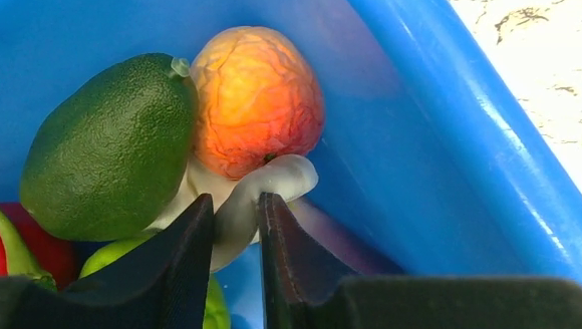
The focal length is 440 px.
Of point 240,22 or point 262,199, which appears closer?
point 262,199

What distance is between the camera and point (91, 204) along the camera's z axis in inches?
5.82

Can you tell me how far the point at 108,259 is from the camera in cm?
17.4

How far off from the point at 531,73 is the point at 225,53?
15.2 centimetres

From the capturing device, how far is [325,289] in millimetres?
74

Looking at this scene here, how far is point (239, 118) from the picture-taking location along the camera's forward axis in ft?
0.526

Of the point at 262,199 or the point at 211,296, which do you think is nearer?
the point at 262,199

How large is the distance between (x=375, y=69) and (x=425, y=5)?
0.079 ft

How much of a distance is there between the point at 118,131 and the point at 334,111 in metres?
0.095

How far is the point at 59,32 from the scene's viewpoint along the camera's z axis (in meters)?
0.124

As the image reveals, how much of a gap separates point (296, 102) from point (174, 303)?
0.098 meters

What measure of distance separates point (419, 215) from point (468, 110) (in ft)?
0.302

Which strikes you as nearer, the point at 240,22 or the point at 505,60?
the point at 240,22

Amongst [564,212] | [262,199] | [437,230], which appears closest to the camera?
[564,212]

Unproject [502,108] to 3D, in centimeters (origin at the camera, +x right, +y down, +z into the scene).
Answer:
(4.6, -1.2, 9.8)

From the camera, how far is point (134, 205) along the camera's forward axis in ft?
0.506

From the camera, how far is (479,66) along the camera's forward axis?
0.098 m

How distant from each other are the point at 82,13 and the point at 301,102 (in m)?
0.082

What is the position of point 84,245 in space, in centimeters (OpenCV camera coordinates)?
(-10.0, 3.9, 20.4)

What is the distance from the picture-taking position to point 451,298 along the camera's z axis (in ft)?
0.113

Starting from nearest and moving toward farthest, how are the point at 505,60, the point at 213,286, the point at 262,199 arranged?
1. the point at 262,199
2. the point at 213,286
3. the point at 505,60

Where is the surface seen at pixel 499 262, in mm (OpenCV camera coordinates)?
(57, 27, 125)

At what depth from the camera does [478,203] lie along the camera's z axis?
11.2 cm
